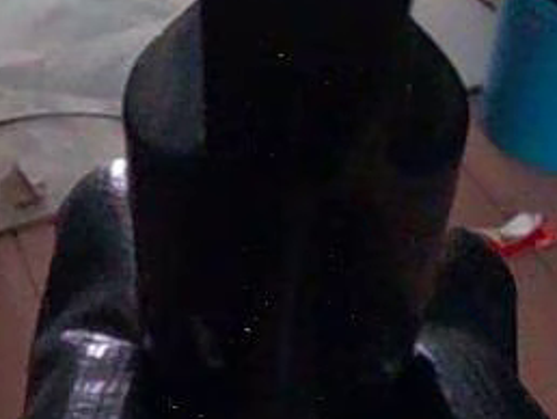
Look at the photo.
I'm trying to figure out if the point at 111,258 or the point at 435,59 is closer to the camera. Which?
point at 435,59
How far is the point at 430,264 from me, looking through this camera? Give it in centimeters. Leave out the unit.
7.0
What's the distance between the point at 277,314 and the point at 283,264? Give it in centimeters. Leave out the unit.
0.5
